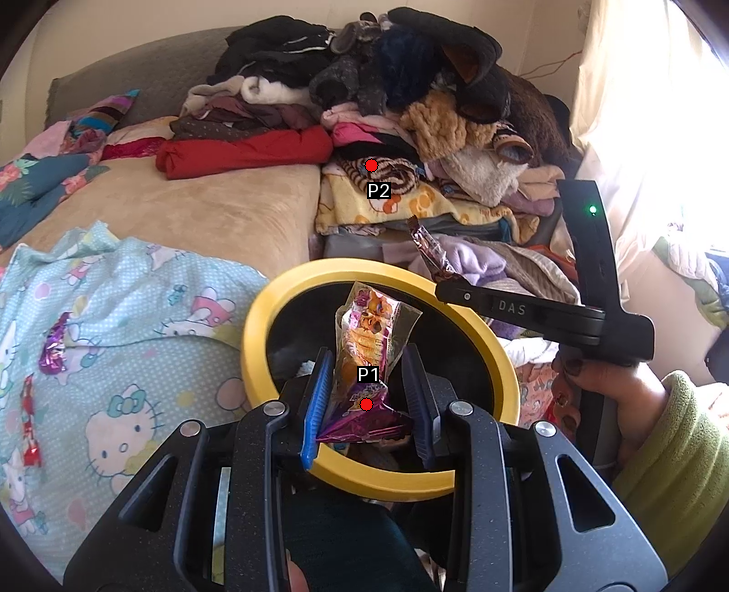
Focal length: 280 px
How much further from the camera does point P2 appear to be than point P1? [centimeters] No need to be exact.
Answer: 66 centimetres
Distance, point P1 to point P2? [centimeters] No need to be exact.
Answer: 77 centimetres
